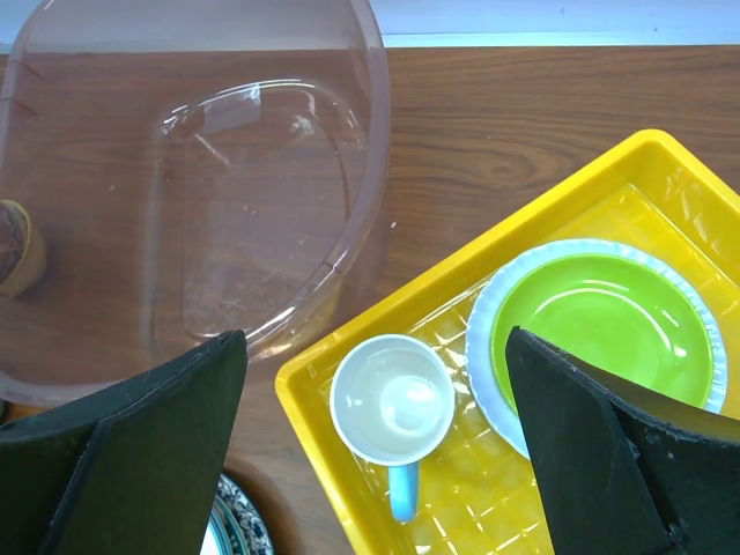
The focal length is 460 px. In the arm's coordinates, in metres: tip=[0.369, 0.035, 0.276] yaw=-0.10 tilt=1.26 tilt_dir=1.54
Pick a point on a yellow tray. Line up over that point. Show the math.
Yellow tray: pixel (645, 195)
Where the gripper would land: (443, 414)
Gap right in the image ~ 0.190 m
Gap up in the image ~ 0.182 m
Image right, in the arm's axes = (cos(yaw), sin(yaw)) = (cos(-0.10), sin(-0.10)) = (0.995, -0.100)
Image up, in the arm's axes = (-sin(yaw), cos(yaw)) = (0.100, 0.995)
Move = gap right * image right + gap up * image up = 0.190 * (0.995, -0.100) + 0.182 * (0.100, 0.995) = (0.207, 0.162) m
New position = tip + move = (0.369, 0.035) + (0.207, 0.162) = (0.576, 0.197) m
Distance to move = sqrt(0.207**2 + 0.162**2) = 0.263 m
Lined up before moving (within 0.02 m)? 0.263 >= 0.02, so no
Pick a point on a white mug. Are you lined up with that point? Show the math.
White mug: pixel (391, 401)
Where the gripper would land: (443, 414)
Gap right in the image ~ -0.040 m
Gap up in the image ~ 0.009 m
Image right, in the arm's axes = (cos(yaw), sin(yaw)) = (cos(-0.10), sin(-0.10)) = (0.995, -0.100)
Image up, in the arm's axes = (-sin(yaw), cos(yaw)) = (0.100, 0.995)
Move = gap right * image right + gap up * image up = -0.040 * (0.995, -0.100) + 0.009 * (0.100, 0.995) = (-0.039, 0.013) m
New position = tip + move = (0.369, 0.035) + (-0.039, 0.013) = (0.330, 0.048) m
Distance to move = sqrt((-0.039)**2 + 0.013**2) = 0.041 m
Lined up (within 0.02 m)? 0.041 >= 0.02, so no
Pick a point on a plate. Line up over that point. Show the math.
Plate: pixel (613, 305)
Where the gripper would land: (443, 414)
Gap right in the image ~ 0.142 m
Gap up in the image ~ 0.079 m
Image right, in the arm's axes = (cos(yaw), sin(yaw)) = (cos(-0.10), sin(-0.10)) = (0.995, -0.100)
Image up, in the arm's axes = (-sin(yaw), cos(yaw)) = (0.100, 0.995)
Move = gap right * image right + gap up * image up = 0.142 * (0.995, -0.100) + 0.079 * (0.100, 0.995) = (0.149, 0.064) m
New position = tip + move = (0.369, 0.035) + (0.149, 0.064) = (0.518, 0.099) m
Distance to move = sqrt(0.149**2 + 0.064**2) = 0.162 m
Lined up before moving (within 0.02 m)? 0.162 >= 0.02, so no
